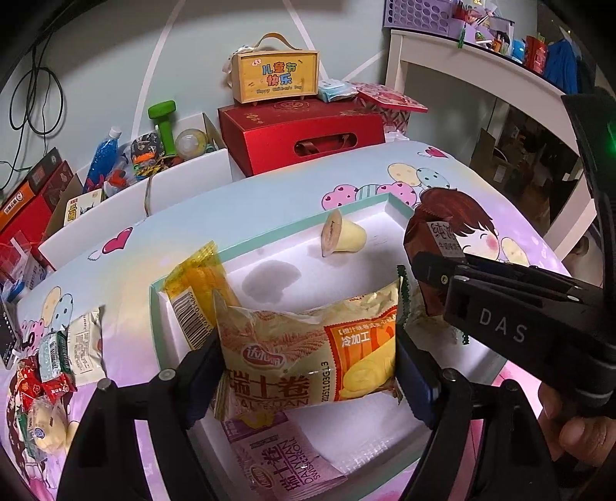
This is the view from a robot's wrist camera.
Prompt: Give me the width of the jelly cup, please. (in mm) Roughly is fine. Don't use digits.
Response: forty-six millimetres

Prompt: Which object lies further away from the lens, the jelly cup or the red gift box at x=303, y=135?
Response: the red gift box

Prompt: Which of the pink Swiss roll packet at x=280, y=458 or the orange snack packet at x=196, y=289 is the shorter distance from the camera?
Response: the pink Swiss roll packet

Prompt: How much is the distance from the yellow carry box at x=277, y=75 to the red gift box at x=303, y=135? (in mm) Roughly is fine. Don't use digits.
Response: two hundred eleven millimetres

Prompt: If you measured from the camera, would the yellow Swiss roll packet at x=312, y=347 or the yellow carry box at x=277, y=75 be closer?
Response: the yellow Swiss roll packet

